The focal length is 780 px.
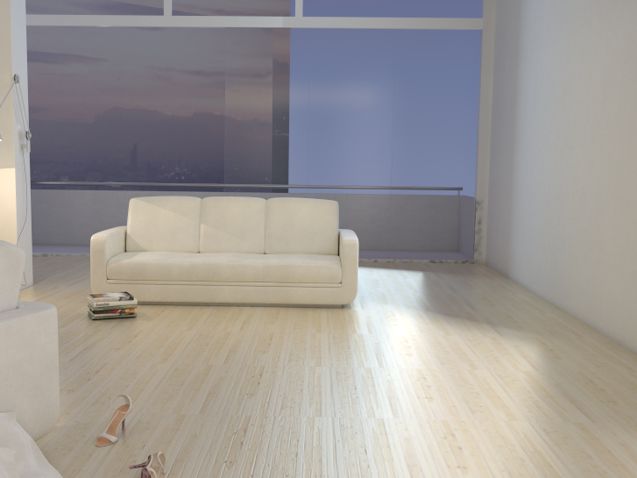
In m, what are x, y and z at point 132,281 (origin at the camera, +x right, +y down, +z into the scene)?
(-1.50, 0.35, 6.23)

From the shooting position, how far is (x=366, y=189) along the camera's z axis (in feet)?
30.6

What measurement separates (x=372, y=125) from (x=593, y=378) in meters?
5.46

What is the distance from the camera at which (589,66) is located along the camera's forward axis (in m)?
5.88

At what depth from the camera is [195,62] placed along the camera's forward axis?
49.2ft

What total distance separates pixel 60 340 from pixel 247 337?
1.21m

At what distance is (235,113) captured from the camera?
9.25m

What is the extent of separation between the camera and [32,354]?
9.44ft

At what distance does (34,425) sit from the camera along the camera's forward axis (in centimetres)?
291

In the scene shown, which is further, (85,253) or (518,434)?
(85,253)

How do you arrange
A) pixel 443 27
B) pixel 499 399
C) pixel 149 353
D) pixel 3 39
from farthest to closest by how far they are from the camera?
pixel 443 27
pixel 3 39
pixel 149 353
pixel 499 399

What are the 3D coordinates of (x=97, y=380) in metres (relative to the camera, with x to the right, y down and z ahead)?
(-1.17, 0.75, 4.06)

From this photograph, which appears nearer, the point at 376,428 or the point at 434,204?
the point at 376,428

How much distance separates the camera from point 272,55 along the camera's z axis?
9188 millimetres

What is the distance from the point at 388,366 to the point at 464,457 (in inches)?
55.7

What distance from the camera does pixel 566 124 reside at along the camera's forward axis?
639 cm

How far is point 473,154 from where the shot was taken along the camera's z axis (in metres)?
9.29

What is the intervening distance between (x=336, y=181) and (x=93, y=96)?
6365mm

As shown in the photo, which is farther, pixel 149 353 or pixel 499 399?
pixel 149 353

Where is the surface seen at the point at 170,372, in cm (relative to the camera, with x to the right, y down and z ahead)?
(-82, 73, 425)

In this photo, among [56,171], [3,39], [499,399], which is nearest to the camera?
[499,399]

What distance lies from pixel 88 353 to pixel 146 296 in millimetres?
1614

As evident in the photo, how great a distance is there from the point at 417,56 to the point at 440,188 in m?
1.56
